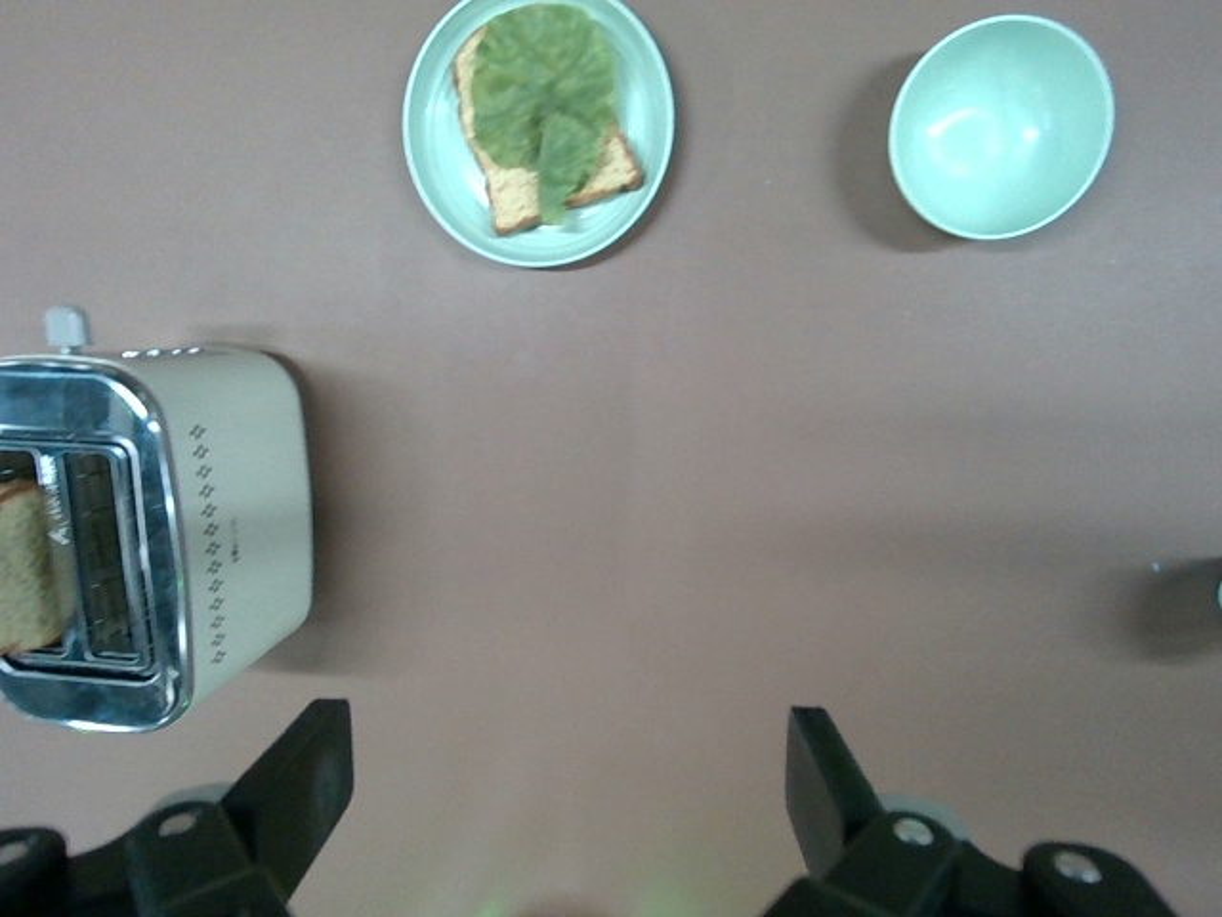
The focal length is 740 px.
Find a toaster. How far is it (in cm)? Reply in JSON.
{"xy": [155, 541], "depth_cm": 46.3}
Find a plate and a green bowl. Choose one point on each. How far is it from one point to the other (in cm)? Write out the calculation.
Plate: at (430, 136), depth: about 55.3 cm
Green bowl: at (999, 127), depth: about 50.8 cm
Offset in the image plane: about 40.5 cm
Depth offset = 55.3 - 50.8 = 4.5 cm
Straight-line distance = sqrt(offset in the image plane^2 + depth offset^2) = sqrt(40.5^2 + 4.5^2) = 40.7 cm
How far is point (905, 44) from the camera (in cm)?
51.6
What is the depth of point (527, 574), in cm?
62.7
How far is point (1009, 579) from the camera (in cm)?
57.9
